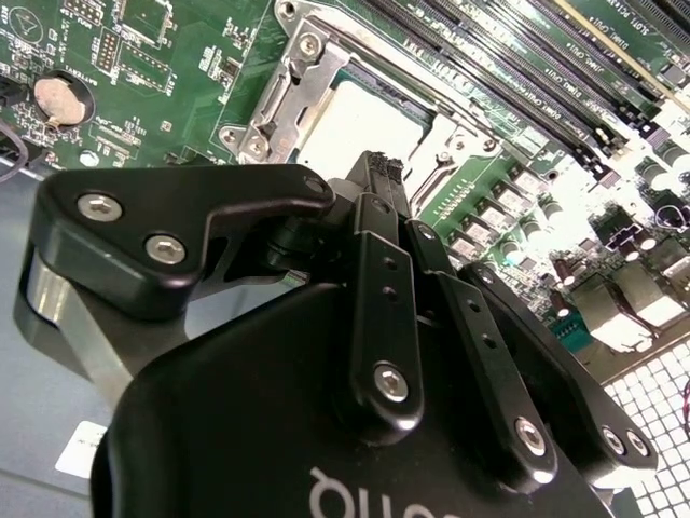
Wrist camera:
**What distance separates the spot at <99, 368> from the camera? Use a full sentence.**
The range from the camera to the spot at <99, 368> is 71 mm.

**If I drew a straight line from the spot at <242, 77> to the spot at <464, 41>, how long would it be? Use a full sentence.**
The spot at <464, 41> lies at a distance from the spot at <242, 77> of about 86 mm.

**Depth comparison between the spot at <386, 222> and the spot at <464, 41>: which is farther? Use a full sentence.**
Between the spot at <386, 222> and the spot at <464, 41>, the object deeper in the scene is the spot at <464, 41>.

